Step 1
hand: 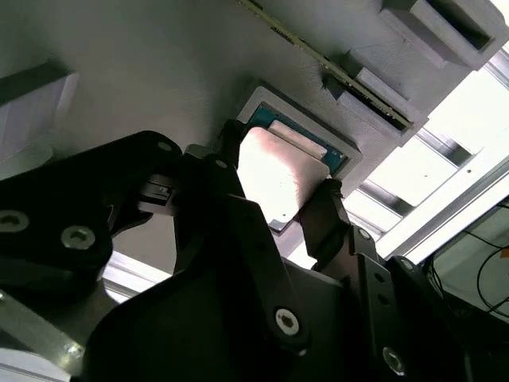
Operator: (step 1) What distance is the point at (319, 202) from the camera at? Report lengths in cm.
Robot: 14.4 centimeters
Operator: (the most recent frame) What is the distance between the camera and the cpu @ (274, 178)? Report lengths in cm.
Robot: 14.3 centimeters
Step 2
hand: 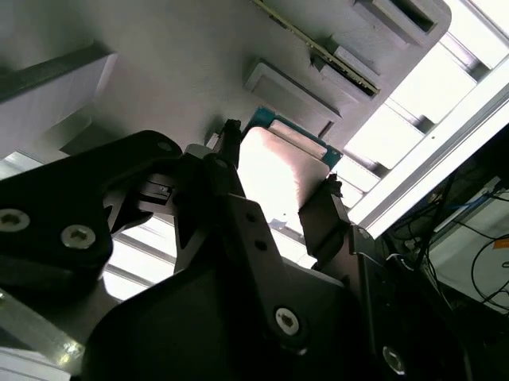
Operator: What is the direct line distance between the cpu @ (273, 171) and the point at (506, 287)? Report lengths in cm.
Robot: 162.4 centimeters
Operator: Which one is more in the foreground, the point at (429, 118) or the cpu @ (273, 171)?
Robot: the cpu @ (273, 171)
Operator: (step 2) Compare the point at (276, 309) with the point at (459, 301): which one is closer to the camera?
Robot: the point at (276, 309)
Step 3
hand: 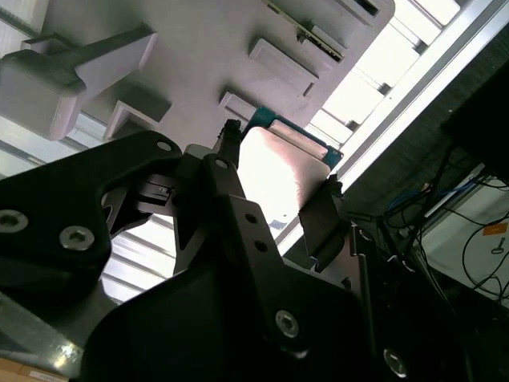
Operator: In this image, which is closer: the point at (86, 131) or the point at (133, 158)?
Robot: the point at (133, 158)
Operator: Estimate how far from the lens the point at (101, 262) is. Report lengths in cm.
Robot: 6.3 centimeters
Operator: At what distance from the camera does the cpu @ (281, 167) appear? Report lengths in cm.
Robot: 14.1 centimeters
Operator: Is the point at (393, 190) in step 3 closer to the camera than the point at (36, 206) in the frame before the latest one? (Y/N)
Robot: N
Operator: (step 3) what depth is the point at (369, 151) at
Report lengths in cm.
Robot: 29.9 centimeters
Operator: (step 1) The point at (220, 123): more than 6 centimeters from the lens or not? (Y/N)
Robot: Y
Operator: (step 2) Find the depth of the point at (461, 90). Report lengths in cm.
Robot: 18.7 centimeters
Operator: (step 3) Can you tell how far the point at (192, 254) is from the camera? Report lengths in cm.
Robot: 9.2 centimeters
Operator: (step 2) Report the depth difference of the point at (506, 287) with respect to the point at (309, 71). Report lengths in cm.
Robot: 113.0 centimeters
